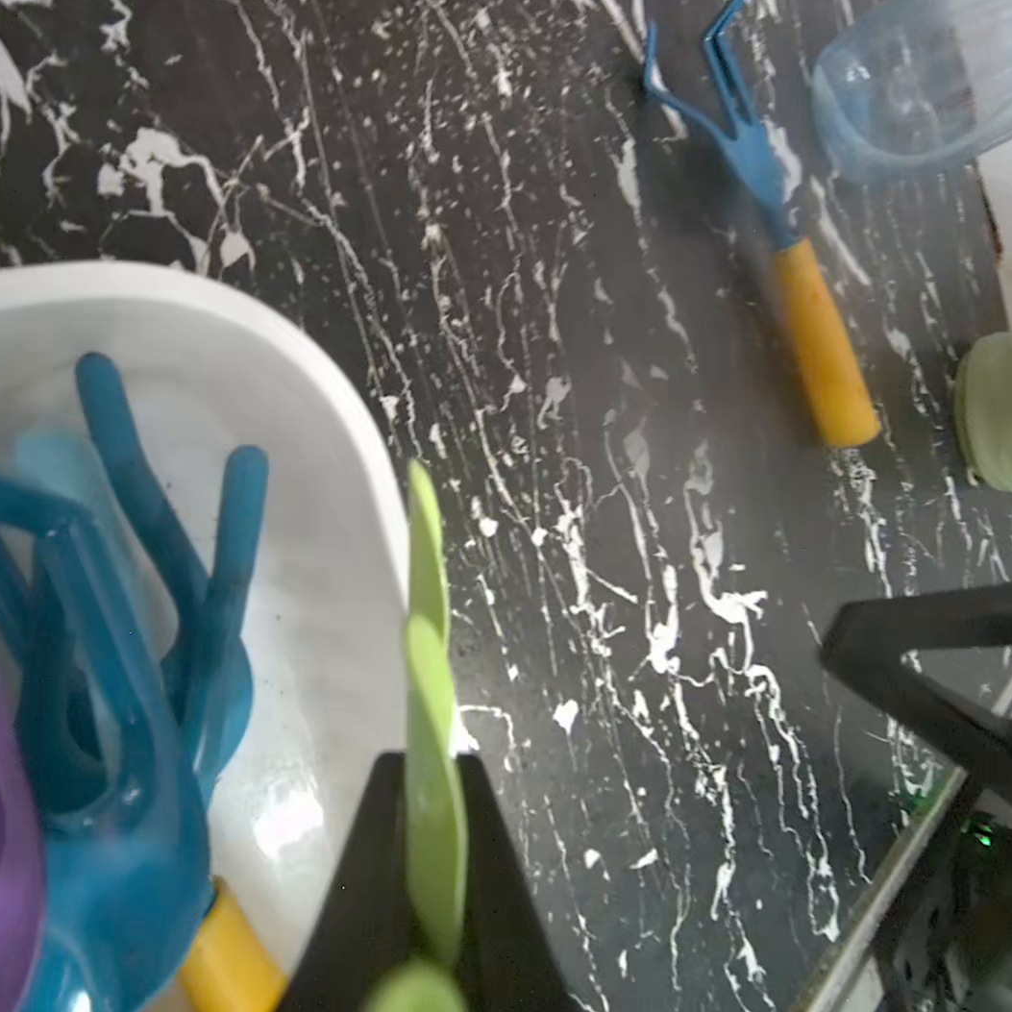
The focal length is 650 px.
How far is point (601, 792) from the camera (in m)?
0.24
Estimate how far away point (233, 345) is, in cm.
13.2
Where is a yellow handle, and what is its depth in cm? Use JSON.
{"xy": [814, 326], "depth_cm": 30.1}
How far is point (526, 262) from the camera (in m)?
0.23
